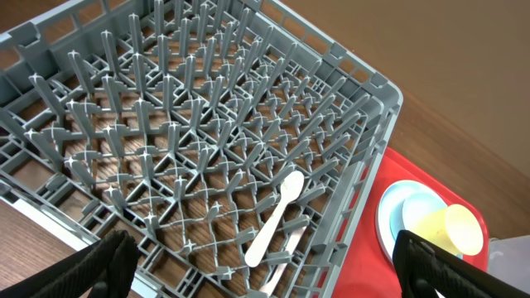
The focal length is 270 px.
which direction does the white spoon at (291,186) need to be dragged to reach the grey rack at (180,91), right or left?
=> Left.
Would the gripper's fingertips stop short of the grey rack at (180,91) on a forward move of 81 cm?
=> No.
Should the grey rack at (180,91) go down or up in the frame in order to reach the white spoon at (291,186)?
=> Down.
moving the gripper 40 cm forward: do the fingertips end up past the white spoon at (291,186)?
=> Yes.
